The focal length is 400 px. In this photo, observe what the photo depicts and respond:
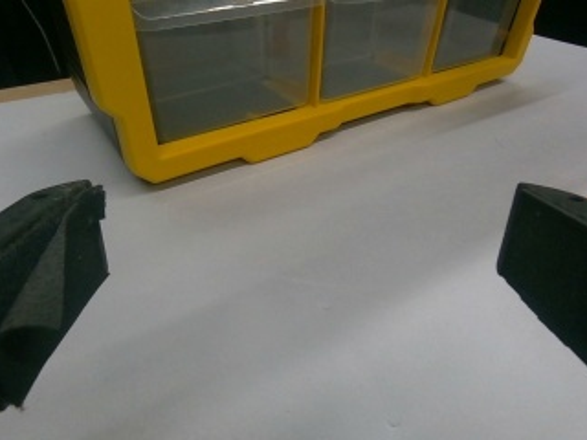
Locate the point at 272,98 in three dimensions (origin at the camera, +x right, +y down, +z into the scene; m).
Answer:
(-0.014, -0.081, 0.263)

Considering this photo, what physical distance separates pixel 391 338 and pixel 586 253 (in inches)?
4.28

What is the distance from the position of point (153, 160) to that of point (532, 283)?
0.20 metres

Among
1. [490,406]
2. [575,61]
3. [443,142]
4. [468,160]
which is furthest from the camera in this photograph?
[575,61]

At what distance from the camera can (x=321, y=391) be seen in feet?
0.49

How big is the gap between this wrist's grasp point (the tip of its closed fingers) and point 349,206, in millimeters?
137

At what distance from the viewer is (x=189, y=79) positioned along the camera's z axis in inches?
8.67

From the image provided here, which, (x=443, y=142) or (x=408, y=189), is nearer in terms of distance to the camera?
(x=408, y=189)

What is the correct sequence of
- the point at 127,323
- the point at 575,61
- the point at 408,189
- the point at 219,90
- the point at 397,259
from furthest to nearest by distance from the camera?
the point at 575,61 > the point at 408,189 > the point at 219,90 > the point at 397,259 > the point at 127,323

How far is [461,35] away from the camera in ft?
1.13

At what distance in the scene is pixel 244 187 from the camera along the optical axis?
9.91 inches

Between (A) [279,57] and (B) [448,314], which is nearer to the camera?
(B) [448,314]

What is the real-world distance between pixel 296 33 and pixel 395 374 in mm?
200

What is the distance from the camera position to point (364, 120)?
333 mm

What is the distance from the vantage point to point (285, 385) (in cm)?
15.1

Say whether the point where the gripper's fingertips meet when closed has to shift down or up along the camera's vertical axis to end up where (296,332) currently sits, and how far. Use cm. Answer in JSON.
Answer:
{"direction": "down", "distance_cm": 5.2}

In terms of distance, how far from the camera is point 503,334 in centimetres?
17.3

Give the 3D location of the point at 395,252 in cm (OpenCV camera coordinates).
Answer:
(5.3, 1.7, 21.1)

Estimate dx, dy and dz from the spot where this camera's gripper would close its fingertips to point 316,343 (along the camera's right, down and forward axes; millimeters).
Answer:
(8, 56, 58)

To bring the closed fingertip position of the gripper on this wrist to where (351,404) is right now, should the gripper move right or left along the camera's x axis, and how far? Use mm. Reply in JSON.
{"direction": "right", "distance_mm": 19}

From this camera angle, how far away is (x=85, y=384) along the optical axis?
14.7 centimetres

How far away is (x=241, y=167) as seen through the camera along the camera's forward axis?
269 mm

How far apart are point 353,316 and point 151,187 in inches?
5.86

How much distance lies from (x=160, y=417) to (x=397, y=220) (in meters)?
0.16

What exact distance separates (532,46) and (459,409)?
1.762 ft

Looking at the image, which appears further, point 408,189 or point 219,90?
point 408,189

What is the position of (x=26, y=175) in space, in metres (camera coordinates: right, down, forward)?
(-0.173, -0.029, 0.252)
